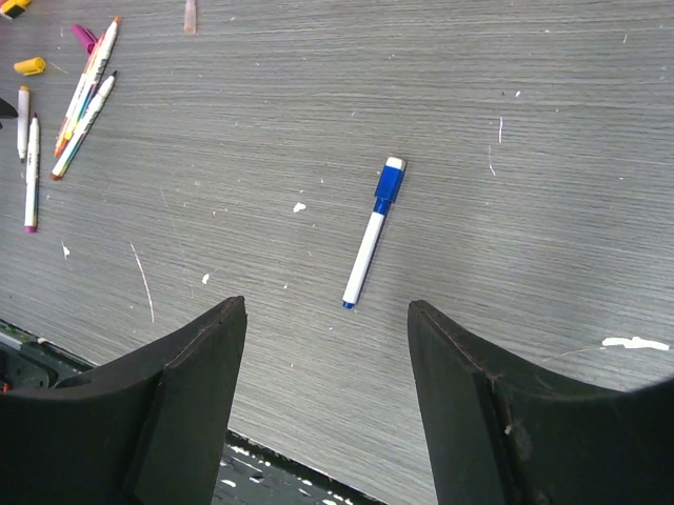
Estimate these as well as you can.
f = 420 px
Given the blue pen near (374, 231) and the surface at (76, 321), return the one farther from the camera. Use a full sentence.
Of the blue pen near (374, 231) and the surface at (76, 321), the more remote from the camera is the surface at (76, 321).

Give the depth of the surface at (238, 65) relative to the camera. Roughly is fine. Use a full sentence.
Judging by eye, the surface at (238, 65) is 355 mm from the camera.

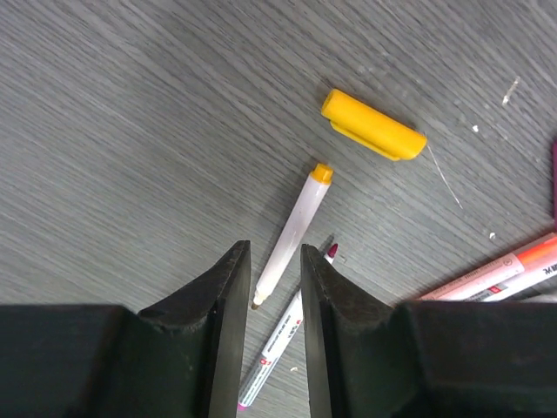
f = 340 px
Given the pink-tipped pen near (283, 344) and the uncapped yellow pen near (291, 231), return the one farther from the camera. Use a full sentence.
Of the pink-tipped pen near (283, 344) and the uncapped yellow pen near (291, 231), the more remote from the camera is the pink-tipped pen.

Give the depth of the surface at (148, 190) relative to the camera. Roughly is fine. Use a full sentence.
Judging by eye, the surface at (148, 190) is 156 mm from the camera.

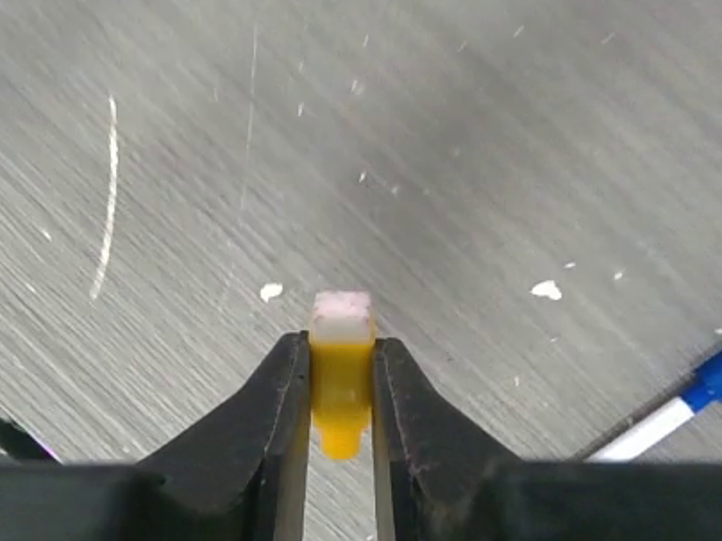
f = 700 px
Given the short yellow plastic cap near (340, 399) and the surface at (671, 507), return the one farther from the camera. Use a full sentence.
Of the short yellow plastic cap near (340, 399) and the surface at (671, 507), the more remote from the camera is the short yellow plastic cap near (340, 399).

Give the depth of the surface at (626, 108) relative to the camera. Roughly is fine. Use a full sentence.
Judging by eye, the surface at (626, 108) is 260 mm from the camera.

